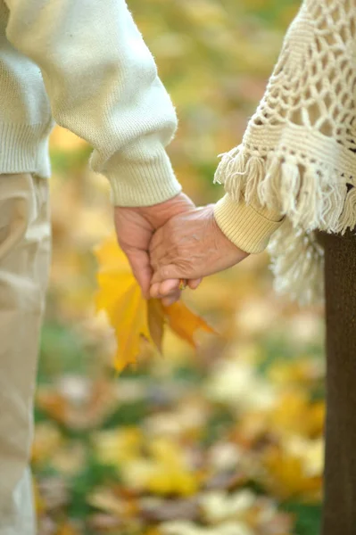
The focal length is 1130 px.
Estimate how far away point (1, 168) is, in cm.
138.7
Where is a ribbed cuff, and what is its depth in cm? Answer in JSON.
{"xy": [144, 182], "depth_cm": 143.1}
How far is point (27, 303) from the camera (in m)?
1.50
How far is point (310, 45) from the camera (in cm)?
127.9
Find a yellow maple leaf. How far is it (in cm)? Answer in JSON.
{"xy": [137, 308], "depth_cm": 156.5}
